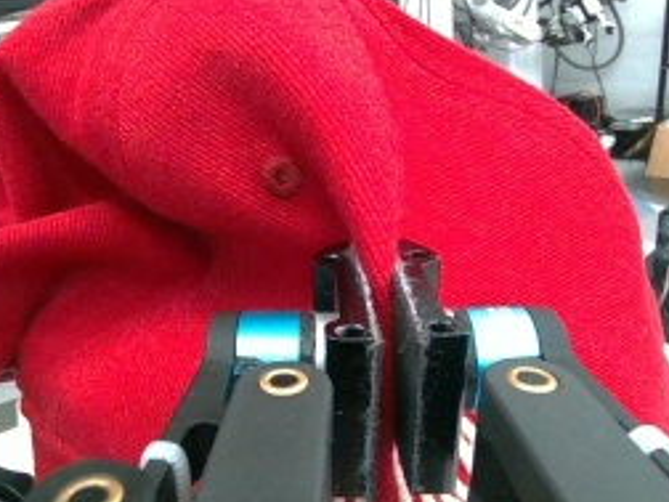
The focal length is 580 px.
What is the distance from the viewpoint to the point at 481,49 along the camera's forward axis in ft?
9.38

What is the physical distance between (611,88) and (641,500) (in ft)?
11.63

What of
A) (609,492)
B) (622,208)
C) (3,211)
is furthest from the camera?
(3,211)

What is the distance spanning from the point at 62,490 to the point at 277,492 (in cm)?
2.1

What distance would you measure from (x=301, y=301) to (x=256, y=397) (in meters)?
0.07

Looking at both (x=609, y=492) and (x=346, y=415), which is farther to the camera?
(x=346, y=415)

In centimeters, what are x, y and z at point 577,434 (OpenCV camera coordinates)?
(2.5, 1.9, 6.1)

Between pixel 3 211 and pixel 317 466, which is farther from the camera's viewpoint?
pixel 3 211

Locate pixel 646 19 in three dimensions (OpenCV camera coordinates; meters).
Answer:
(1.548, -1.148, 2.951)

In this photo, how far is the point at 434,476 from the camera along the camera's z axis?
0.09 metres

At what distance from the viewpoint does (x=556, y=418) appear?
63 mm

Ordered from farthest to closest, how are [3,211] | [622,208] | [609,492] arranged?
1. [3,211]
2. [622,208]
3. [609,492]

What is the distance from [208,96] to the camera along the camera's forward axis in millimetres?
106

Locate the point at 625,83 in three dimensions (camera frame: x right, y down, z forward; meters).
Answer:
(1.524, -0.878, 3.109)

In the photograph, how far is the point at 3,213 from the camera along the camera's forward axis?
15.9 centimetres

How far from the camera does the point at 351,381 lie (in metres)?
0.08

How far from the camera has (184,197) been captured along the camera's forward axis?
0.430 ft

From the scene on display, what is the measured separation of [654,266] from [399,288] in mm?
1621

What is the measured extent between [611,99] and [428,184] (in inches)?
136.43

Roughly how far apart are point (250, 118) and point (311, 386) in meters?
0.06

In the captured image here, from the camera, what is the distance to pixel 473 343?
81 millimetres

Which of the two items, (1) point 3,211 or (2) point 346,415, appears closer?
(2) point 346,415

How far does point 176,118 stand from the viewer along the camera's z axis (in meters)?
0.11
